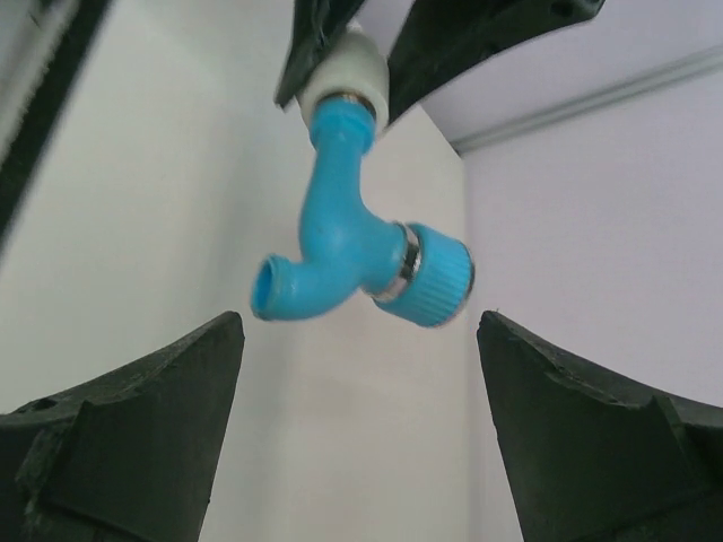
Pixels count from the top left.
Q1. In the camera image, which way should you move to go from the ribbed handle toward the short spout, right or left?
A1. left

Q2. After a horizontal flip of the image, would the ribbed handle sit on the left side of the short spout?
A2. yes

